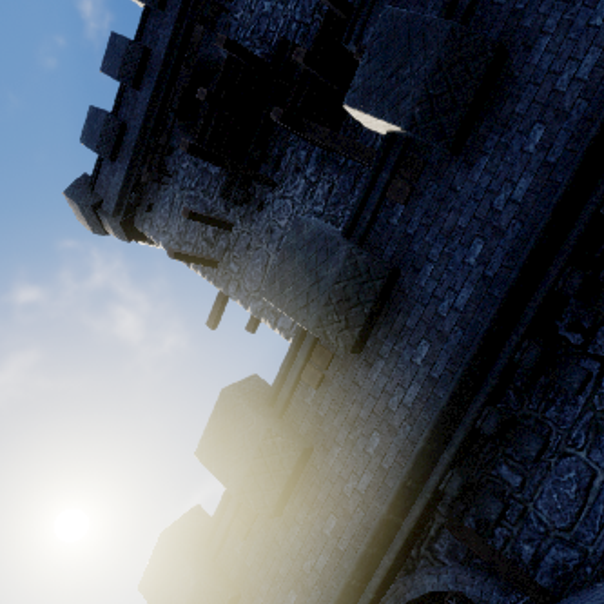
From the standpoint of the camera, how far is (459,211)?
7.70 m

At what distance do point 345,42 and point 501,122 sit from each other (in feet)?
21.6

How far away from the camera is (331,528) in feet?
27.5

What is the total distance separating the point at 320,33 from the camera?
1407 cm

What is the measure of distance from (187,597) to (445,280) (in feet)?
22.3

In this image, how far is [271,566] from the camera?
29.7 ft

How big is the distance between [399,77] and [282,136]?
951 centimetres

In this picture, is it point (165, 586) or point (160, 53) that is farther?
point (160, 53)

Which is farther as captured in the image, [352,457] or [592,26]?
[352,457]

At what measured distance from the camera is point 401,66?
26.1 feet

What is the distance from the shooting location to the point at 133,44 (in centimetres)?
2077

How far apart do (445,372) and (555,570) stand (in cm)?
284

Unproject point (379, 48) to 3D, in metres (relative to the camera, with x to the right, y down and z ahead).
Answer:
(1.09, -3.35, 8.23)

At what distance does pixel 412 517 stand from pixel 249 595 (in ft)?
11.5

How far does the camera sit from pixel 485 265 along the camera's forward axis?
737 centimetres

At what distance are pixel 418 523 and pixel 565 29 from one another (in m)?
6.46

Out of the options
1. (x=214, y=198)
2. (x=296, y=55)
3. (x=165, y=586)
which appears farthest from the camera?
(x=214, y=198)

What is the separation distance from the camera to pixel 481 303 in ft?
24.0

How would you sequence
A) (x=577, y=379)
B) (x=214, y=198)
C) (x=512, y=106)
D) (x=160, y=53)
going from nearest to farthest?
(x=577, y=379), (x=512, y=106), (x=214, y=198), (x=160, y=53)

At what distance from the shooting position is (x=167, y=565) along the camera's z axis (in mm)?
9884

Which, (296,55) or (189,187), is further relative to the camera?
(189,187)

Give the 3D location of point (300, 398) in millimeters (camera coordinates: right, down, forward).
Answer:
(-4, 1554, 9075)

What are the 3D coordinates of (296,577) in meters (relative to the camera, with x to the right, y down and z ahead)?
(-0.08, 4.35, 8.69)
